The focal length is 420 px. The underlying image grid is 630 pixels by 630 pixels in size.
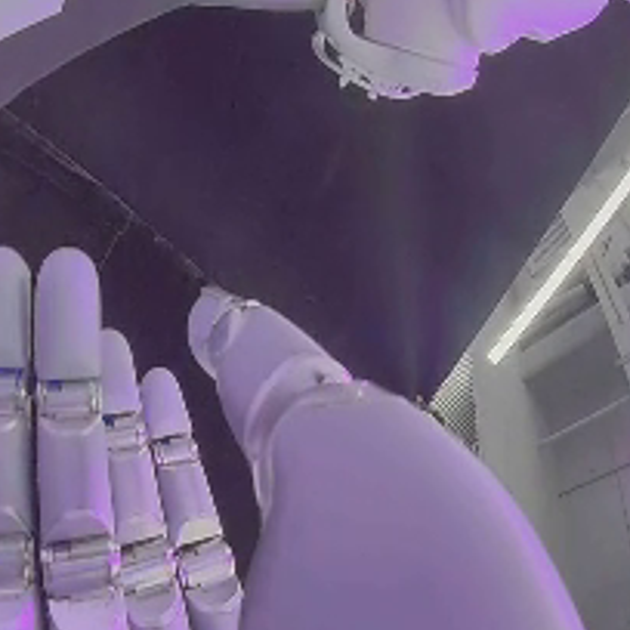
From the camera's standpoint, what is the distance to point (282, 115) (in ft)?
3.252

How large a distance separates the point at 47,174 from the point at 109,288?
292 millimetres

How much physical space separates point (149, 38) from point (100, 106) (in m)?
0.170

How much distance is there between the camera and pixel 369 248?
45.45 inches

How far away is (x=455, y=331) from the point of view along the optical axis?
1310mm

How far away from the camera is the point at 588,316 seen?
2.739 metres

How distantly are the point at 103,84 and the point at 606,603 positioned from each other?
113.07 inches

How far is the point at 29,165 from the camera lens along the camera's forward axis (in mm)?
853

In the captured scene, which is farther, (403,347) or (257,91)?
(403,347)

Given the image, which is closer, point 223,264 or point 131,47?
point 131,47

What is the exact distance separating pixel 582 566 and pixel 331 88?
2442mm

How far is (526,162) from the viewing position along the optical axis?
44.90 inches

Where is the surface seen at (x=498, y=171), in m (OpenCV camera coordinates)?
(0.514, -0.347, 1.137)

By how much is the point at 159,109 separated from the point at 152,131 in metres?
0.044

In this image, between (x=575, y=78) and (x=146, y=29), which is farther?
(x=575, y=78)

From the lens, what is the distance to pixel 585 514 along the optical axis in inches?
84.90

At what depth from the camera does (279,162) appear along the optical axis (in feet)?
3.377

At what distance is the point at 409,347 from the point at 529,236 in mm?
476

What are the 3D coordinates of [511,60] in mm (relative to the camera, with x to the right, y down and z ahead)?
(515, -572, 1026)

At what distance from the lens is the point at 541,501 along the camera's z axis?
2.330m

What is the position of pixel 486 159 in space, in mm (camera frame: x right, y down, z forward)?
(470, -366, 1121)
